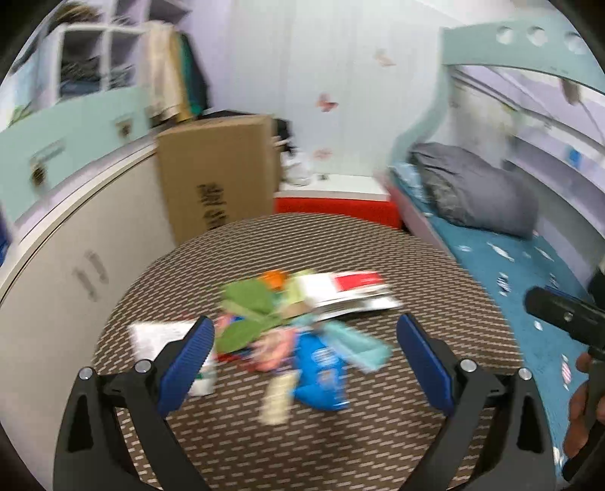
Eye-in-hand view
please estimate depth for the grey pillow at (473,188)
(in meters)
0.95
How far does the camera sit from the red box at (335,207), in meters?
1.32
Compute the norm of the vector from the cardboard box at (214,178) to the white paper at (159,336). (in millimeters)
766
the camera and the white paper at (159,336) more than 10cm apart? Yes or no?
Yes
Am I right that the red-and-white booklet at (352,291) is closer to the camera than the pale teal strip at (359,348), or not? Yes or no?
No
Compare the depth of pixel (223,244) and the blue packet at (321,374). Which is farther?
pixel (223,244)
